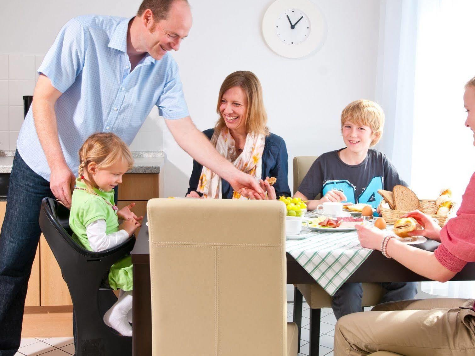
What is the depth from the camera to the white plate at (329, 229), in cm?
166.8
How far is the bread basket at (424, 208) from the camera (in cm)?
181.2
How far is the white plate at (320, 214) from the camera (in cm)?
199.7
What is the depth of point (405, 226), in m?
1.54
